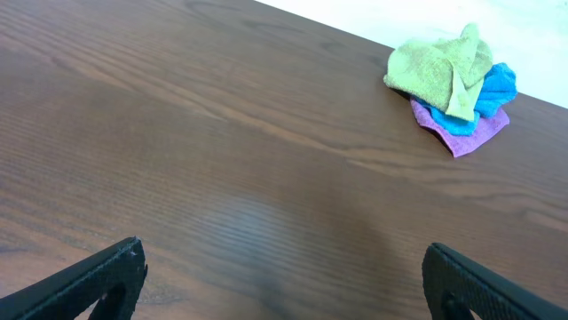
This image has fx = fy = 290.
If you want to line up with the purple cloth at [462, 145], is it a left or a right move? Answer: right
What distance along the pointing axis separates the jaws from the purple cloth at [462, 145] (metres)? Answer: 0.289
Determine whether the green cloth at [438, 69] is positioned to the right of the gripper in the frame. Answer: yes
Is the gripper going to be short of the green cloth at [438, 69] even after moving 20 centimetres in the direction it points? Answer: yes
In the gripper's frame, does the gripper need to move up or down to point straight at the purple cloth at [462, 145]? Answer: down
